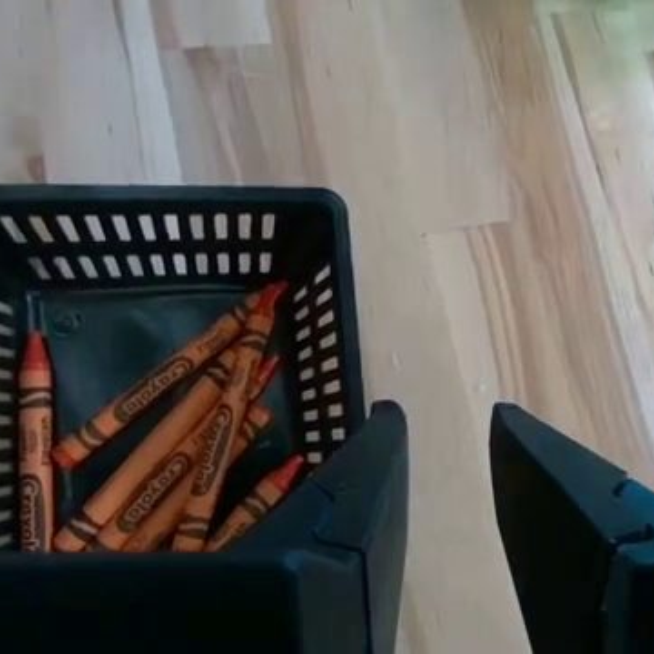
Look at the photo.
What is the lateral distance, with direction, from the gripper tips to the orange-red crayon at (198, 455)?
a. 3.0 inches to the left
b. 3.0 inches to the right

a.

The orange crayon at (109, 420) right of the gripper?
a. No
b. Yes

a.

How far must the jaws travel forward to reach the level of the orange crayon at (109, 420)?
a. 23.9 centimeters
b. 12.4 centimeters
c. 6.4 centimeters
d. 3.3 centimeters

c.

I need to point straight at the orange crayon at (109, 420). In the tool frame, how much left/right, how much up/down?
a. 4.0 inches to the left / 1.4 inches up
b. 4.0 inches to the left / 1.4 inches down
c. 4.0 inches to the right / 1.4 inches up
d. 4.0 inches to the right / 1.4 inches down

b.

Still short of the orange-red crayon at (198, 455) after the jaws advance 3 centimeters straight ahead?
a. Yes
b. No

a.

